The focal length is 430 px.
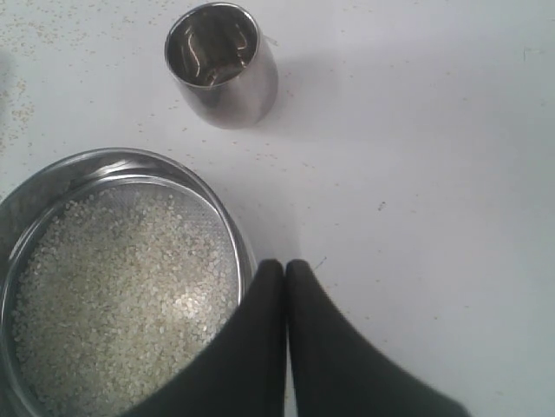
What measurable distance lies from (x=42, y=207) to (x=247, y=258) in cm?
16.7

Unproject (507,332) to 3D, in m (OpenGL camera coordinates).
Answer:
(0.144, -0.088, -0.270)

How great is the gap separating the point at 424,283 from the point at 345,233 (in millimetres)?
61

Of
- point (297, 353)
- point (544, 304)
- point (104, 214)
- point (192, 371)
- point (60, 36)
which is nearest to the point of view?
point (192, 371)

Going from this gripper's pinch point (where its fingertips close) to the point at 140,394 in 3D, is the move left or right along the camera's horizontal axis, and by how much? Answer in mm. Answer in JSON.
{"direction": "left", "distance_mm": 93}

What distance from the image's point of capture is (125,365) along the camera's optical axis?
0.297 metres

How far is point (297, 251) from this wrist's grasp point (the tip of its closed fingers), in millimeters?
188

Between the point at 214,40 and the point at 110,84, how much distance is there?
0.122m

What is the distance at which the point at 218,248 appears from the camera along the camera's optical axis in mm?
312

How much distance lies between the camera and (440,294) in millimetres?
282

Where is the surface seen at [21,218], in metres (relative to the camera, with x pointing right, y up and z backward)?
(-0.193, -0.020, -0.325)

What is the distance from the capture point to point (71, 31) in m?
0.407

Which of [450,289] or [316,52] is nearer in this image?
[450,289]

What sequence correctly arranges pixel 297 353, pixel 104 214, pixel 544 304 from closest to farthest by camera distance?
pixel 297 353
pixel 544 304
pixel 104 214

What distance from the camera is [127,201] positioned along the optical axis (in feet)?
1.100

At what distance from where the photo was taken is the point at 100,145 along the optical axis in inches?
14.27

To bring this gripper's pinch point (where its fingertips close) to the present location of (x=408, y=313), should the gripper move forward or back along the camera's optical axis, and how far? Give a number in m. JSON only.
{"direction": "forward", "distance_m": 0.162}

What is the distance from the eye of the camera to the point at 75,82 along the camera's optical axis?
0.388 meters

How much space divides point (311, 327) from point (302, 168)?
245mm

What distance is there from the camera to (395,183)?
1.017 feet

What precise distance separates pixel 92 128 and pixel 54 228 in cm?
9.0

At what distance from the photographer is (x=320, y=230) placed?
12.16 inches

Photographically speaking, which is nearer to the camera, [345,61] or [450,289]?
[450,289]

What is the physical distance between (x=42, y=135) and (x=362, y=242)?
11.31 inches

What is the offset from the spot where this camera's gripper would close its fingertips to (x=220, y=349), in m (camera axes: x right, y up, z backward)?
(-0.011, 0.006, 0.045)

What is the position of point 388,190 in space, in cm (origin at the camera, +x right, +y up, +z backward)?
(8.1, 0.1, -30.9)
